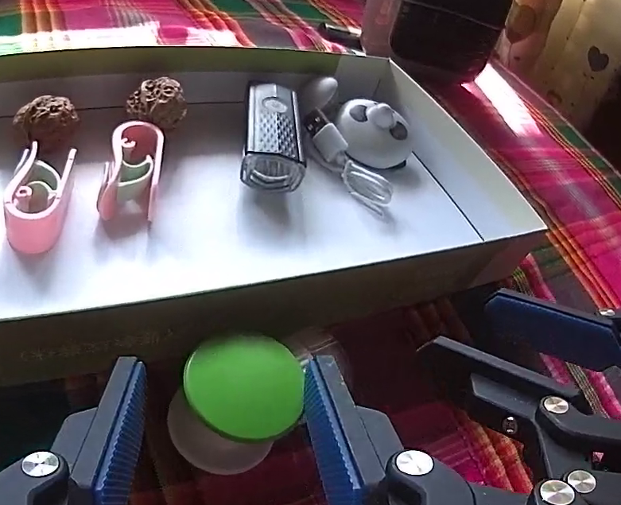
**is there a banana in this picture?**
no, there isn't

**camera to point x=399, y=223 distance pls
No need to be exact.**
Roughly 233 millimeters.

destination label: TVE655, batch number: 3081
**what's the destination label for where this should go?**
the destination label is TVE655.

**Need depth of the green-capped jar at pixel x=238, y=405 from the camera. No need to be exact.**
About 117 millimeters from the camera.

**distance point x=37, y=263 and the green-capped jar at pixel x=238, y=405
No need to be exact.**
It comes to 92 millimeters.

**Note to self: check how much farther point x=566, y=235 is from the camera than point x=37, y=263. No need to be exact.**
Something like 139 millimeters.

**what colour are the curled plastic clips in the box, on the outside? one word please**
pink

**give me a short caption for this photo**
robot grippers beside a box of small items

